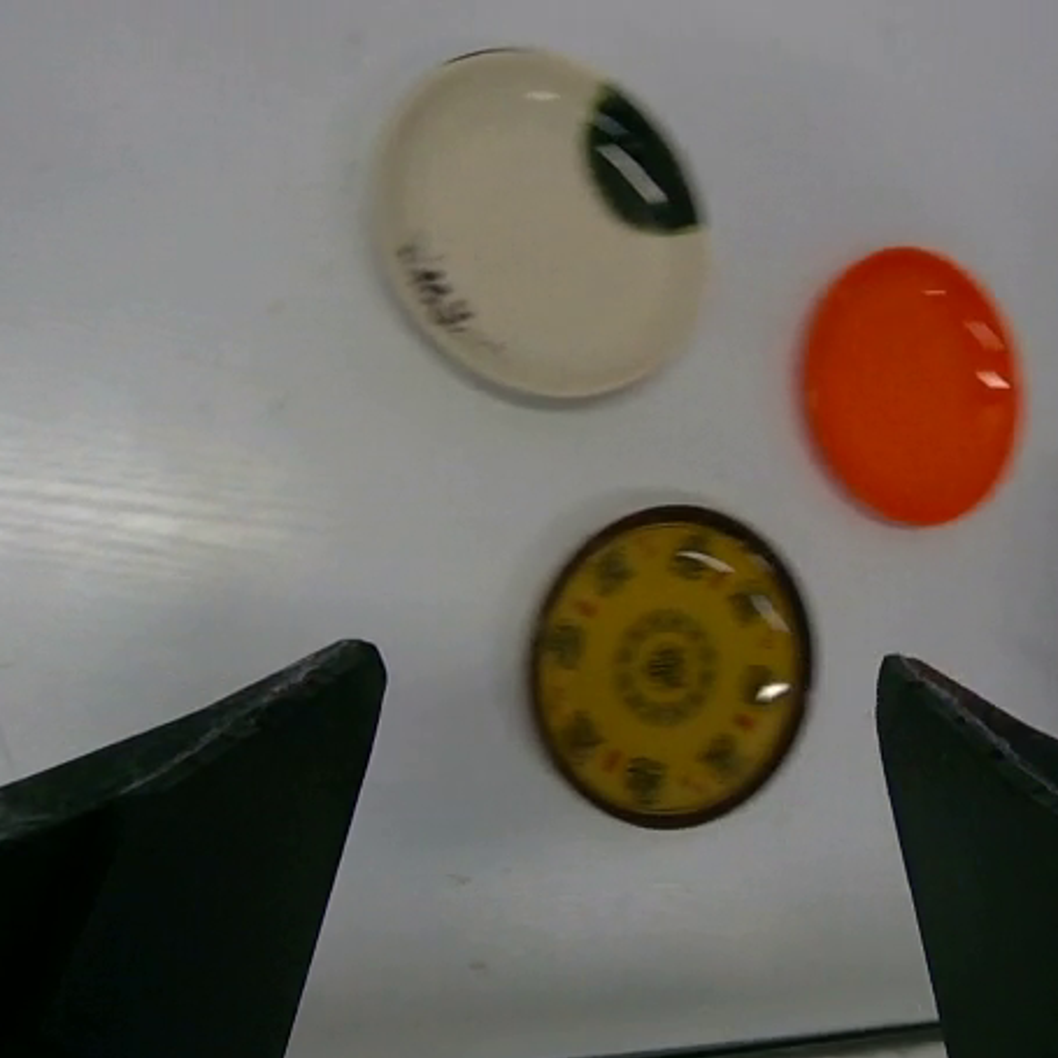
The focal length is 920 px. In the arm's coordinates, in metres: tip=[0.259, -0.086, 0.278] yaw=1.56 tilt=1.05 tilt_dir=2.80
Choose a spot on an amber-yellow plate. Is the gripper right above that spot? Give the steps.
Amber-yellow plate: pixel (673, 628)
Where the gripper would land: (334, 646)
Error right in the picture ≈ 0.156 m
Error up in the picture ≈ 0.009 m
Picture right, in the arm's axes = (cos(yaw), sin(yaw)) = (cos(1.56), sin(1.56)) = (0.011, 1.000)
Picture up, in the arm's axes = (-sin(yaw), cos(yaw)) = (-1.000, 0.011)
Move = error right × picture right + error up × picture up = 0.156 × (0.011, 1.000) + 0.009 × (-1.000, 0.011) = (-0.007, 0.156) m
Goal = tip + move = (0.259, -0.086) + (-0.007, 0.156) = (0.252, 0.070) m
Distance to move = √((-0.007)² + 0.156²) = 0.156 m
Lined up (within 0.02 m)? 0.156 ≥ 0.02, so no
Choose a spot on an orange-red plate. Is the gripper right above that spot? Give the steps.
Orange-red plate: pixel (910, 359)
Where the gripper would land: (334, 646)
Error right in the picture ≈ 0.310 m
Error up in the picture ≈ 0.165 m
Picture right, in the arm's axes = (cos(yaw), sin(yaw)) = (cos(1.56), sin(1.56)) = (0.011, 1.000)
Picture up, in the arm's axes = (-sin(yaw), cos(yaw)) = (-1.000, 0.011)
Move = error right × picture right + error up × picture up = 0.310 × (0.011, 1.000) + 0.165 × (-1.000, 0.011) = (-0.162, 0.312) m
Goal = tip + move = (0.259, -0.086) + (-0.162, 0.312) = (0.097, 0.226) m
Distance to move = √((-0.162)² + 0.312²) = 0.352 m
Lined up (within 0.02 m)? 0.352 ≥ 0.02, so no
